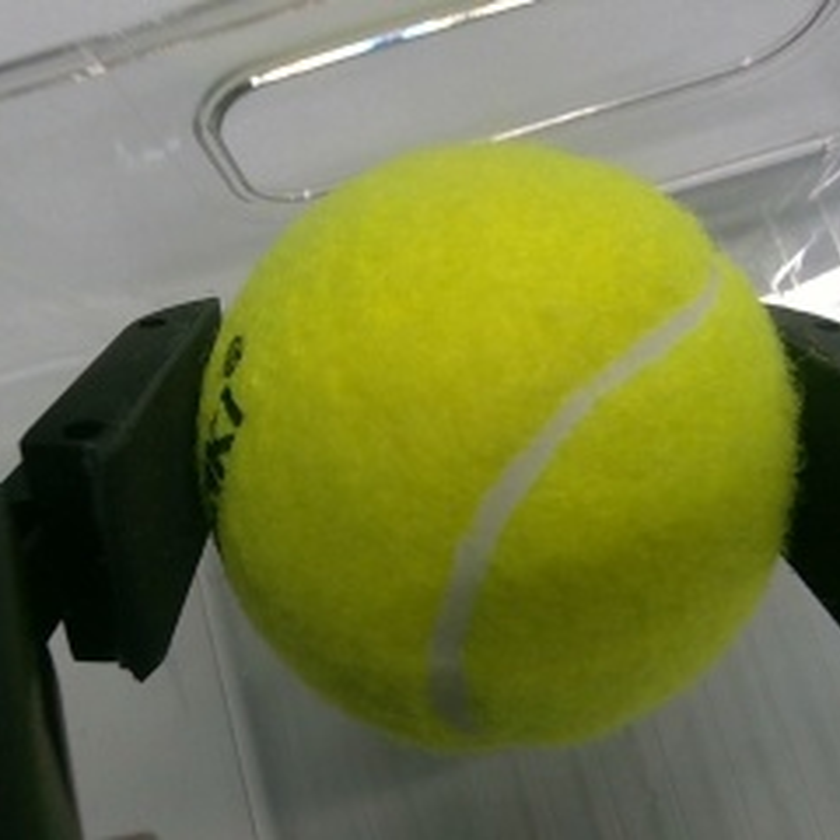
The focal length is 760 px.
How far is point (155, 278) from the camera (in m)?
0.15
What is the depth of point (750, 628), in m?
0.13
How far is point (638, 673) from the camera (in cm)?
6.6
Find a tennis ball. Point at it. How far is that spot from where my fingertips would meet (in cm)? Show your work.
Where the fingertips would meet: pixel (464, 387), depth ≈ 10.8 cm
Tennis ball: pixel (498, 404), depth ≈ 5.5 cm
Forward = object depth - fingertip depth = 5.5 - 10.8 = -5.3 cm
Right of the fingertips ≈ 0.0 cm
Down from the fingertips ≈ 0.3 cm
Distance = √(forward² + right² + down²) = √((-5.3)² + 0.0² + 0.3²) = 5.3 cm
